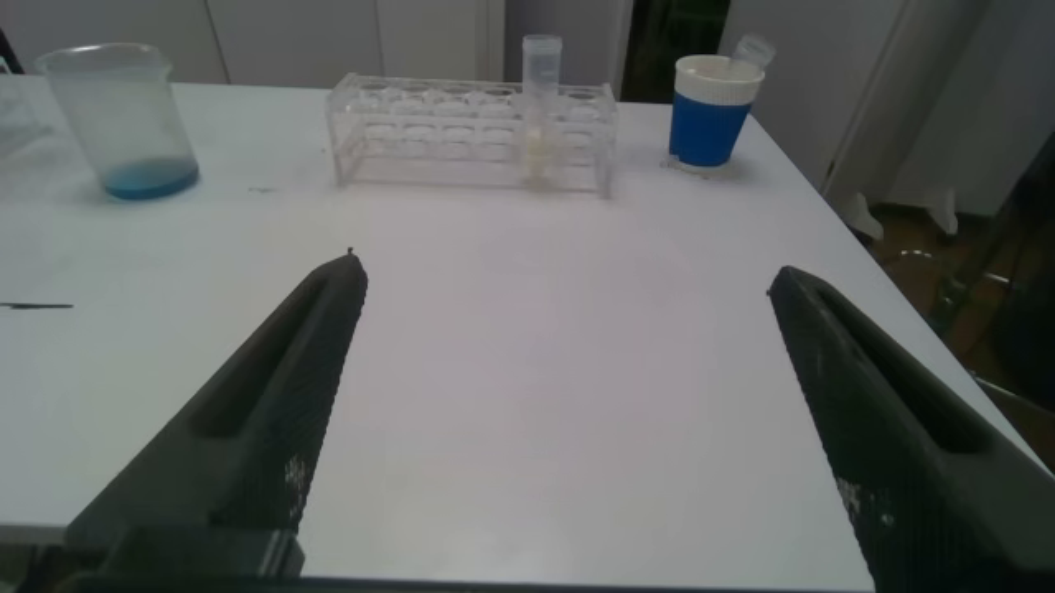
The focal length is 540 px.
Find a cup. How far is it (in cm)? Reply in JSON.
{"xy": [716, 81], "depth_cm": 45.0}
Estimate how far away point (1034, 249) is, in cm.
139.9
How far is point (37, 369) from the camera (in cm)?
29.3
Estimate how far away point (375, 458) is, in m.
0.257
